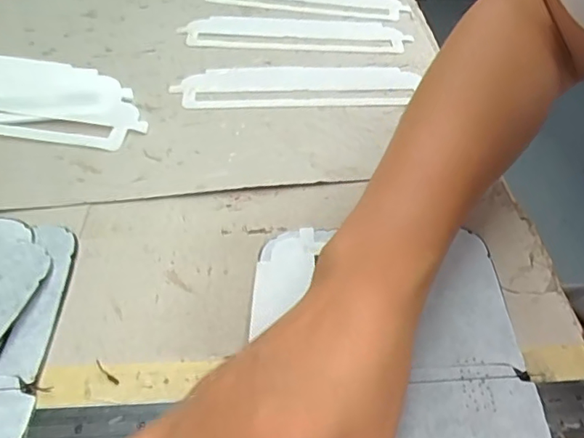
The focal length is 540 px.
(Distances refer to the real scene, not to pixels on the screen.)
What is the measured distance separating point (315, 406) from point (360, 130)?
0.234 meters

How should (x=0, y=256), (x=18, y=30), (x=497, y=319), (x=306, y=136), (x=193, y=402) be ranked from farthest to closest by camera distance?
(x=18, y=30), (x=306, y=136), (x=0, y=256), (x=497, y=319), (x=193, y=402)

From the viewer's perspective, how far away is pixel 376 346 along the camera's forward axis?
7.71 inches

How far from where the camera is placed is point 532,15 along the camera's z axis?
0.902ft

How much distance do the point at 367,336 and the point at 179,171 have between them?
191 mm

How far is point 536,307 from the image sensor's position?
0.887ft

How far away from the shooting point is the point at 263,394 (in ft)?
0.601

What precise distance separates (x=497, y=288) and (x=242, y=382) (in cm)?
15.5

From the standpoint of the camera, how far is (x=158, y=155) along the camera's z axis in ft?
1.168

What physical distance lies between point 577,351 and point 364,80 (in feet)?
0.822

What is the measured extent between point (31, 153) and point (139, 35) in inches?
5.83

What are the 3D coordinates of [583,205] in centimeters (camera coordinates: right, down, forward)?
(73.6, -3.5, 127.5)

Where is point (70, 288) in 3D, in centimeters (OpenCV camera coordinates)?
(-11.0, 3.5, 28.9)

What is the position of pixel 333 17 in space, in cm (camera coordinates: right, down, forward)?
(3.8, -17.9, 47.7)

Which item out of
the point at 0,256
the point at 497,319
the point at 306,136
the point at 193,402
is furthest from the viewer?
the point at 306,136

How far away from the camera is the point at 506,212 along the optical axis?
31.9cm

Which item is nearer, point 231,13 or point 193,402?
point 193,402

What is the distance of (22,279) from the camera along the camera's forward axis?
28.9 cm

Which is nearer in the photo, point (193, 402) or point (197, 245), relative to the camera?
point (193, 402)

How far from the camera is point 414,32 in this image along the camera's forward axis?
45.8 centimetres

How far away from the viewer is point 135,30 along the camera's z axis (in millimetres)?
460

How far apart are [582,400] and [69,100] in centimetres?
35.8

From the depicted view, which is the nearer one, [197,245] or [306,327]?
[306,327]
